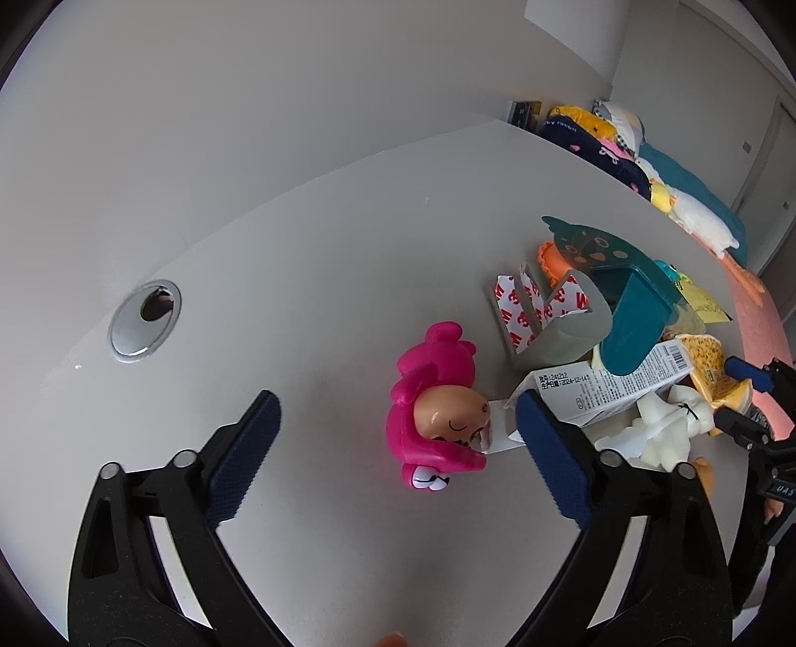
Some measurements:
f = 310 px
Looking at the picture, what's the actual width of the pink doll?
0.035 m
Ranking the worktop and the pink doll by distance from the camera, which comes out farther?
the worktop
